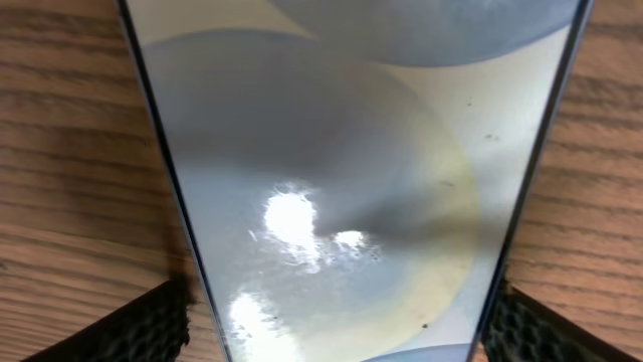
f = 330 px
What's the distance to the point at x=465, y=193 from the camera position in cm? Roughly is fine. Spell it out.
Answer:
eight centimetres
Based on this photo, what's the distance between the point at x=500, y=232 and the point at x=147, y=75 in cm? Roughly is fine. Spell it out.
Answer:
nine centimetres
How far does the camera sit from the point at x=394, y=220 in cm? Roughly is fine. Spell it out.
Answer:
eight centimetres
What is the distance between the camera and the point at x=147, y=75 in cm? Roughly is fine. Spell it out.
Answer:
seven centimetres
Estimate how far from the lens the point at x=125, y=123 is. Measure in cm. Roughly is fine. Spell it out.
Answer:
seven centimetres
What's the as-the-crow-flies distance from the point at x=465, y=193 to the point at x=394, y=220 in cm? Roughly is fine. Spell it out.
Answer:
two centimetres
